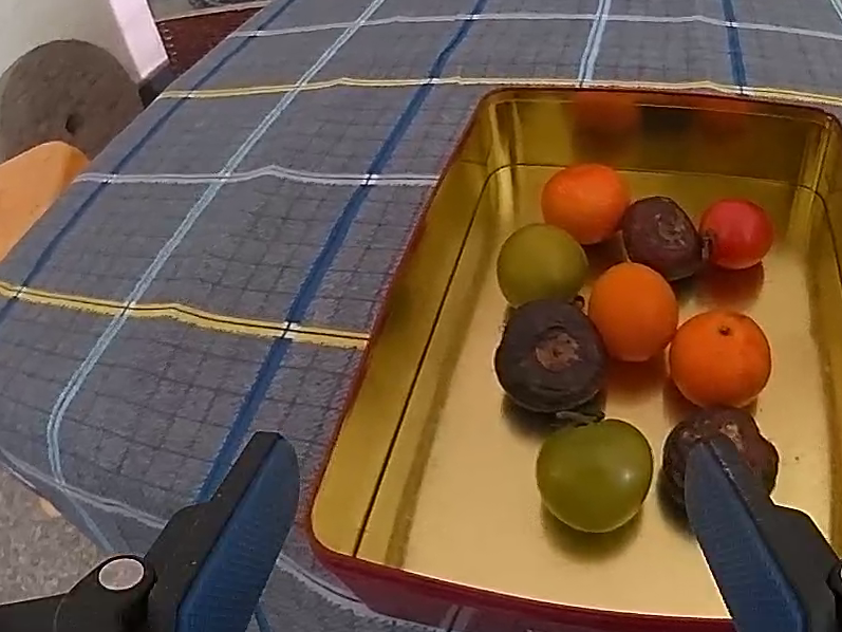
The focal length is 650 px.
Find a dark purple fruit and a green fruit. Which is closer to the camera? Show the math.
Dark purple fruit: pixel (658, 234), depth ≈ 26.2 cm
Green fruit: pixel (594, 471), depth ≈ 18.6 cm
Comparison: 18.6 < 26.2
Closer: green fruit
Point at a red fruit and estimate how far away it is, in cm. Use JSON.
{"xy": [735, 228], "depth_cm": 25.8}
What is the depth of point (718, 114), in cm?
29.1
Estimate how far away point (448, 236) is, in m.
0.271
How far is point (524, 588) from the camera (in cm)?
19.2
